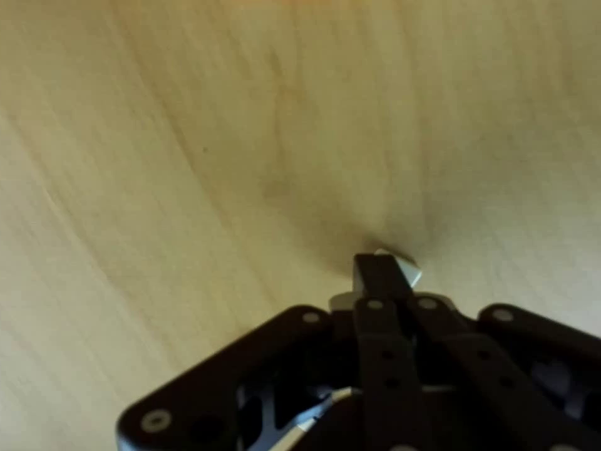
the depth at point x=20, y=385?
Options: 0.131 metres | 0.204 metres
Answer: 0.204 metres
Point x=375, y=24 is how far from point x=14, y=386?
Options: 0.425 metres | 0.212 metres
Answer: 0.212 metres
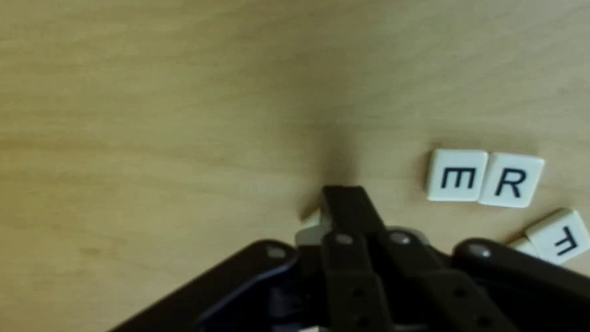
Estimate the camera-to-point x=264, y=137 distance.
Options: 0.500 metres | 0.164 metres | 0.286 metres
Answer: 0.164 metres
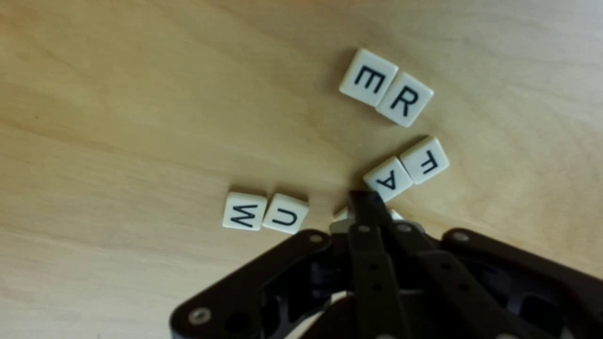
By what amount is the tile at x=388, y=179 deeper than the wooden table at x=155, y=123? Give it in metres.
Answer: 0.025 metres
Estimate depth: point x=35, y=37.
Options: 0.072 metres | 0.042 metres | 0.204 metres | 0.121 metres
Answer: 0.121 metres
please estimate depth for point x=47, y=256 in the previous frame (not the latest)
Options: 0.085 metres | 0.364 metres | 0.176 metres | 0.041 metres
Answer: 0.176 metres
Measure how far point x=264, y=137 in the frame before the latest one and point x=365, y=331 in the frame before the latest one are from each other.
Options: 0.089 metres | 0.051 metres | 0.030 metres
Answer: 0.089 metres
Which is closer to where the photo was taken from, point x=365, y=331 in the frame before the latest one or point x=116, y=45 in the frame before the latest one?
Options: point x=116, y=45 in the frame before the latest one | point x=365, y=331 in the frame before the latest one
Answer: point x=365, y=331 in the frame before the latest one
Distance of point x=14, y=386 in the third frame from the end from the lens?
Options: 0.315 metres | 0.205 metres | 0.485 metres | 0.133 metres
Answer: 0.205 metres
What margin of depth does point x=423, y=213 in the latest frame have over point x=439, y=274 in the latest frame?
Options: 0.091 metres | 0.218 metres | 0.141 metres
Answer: 0.091 metres
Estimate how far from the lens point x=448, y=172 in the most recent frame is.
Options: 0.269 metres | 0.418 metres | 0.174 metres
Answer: 0.174 metres
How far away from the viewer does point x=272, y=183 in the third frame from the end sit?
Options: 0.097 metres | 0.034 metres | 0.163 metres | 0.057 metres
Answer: 0.163 metres
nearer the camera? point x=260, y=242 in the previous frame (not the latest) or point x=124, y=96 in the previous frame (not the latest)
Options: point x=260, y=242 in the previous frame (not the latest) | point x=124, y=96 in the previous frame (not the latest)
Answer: point x=260, y=242 in the previous frame (not the latest)
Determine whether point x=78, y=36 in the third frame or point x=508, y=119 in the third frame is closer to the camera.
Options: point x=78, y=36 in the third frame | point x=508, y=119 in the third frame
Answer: point x=78, y=36 in the third frame
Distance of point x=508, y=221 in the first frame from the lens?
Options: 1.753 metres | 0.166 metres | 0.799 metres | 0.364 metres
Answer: 0.166 metres
